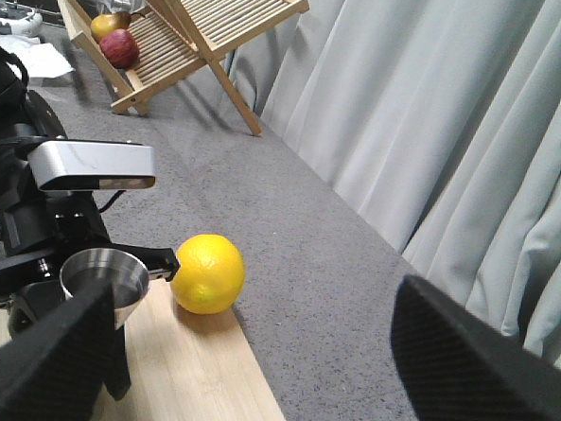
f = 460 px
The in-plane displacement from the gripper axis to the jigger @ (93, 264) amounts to 0.096 meters left and 0.067 meters down.
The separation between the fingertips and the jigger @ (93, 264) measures 0.181 meters.
